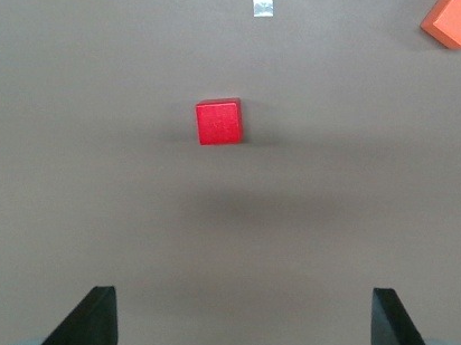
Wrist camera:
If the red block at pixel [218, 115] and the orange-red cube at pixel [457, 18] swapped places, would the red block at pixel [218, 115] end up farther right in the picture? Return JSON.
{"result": "yes"}
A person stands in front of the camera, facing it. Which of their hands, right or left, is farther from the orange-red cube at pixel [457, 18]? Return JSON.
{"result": "right"}
